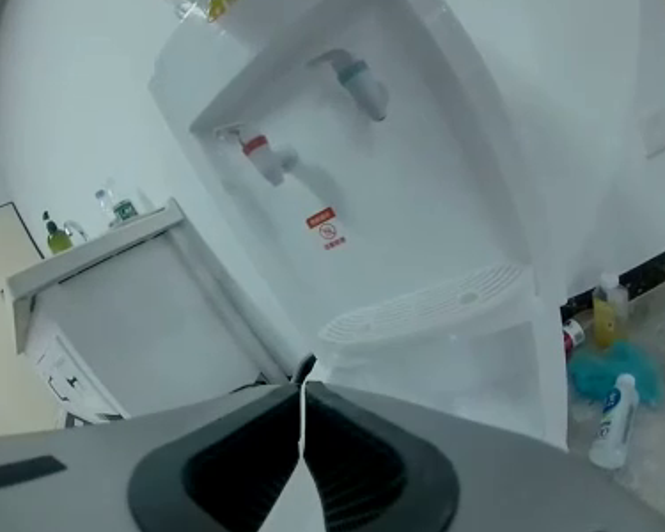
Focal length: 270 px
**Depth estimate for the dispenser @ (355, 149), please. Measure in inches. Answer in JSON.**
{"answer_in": 9.8}

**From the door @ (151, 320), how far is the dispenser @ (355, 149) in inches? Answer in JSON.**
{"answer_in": 25.7}

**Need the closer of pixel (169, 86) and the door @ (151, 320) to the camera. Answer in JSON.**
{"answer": "pixel (169, 86)"}

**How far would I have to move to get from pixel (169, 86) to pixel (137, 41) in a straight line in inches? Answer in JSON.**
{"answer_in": 26.0}

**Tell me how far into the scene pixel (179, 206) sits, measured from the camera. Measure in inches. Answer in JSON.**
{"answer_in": 28.4}

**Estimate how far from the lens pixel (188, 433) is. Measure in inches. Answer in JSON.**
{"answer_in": 2.5}

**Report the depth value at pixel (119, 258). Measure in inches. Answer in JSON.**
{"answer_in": 22.1}

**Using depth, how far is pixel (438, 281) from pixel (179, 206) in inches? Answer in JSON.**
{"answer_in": 29.6}

